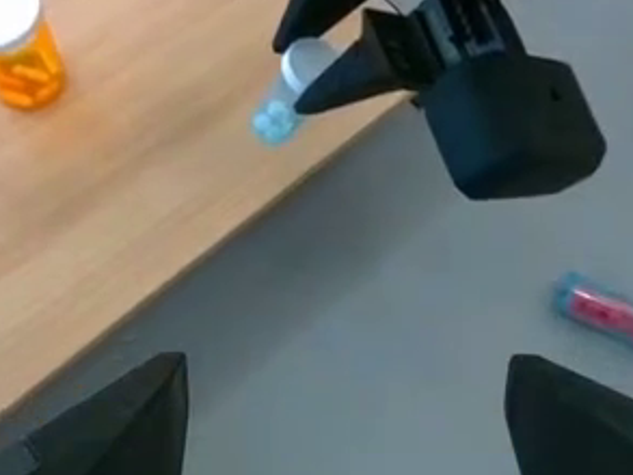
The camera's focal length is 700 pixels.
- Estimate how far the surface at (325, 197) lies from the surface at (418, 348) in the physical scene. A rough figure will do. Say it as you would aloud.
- one hundred four millimetres
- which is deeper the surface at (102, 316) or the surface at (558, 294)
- the surface at (558, 294)
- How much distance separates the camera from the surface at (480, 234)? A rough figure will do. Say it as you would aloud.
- four hundred twenty-one millimetres
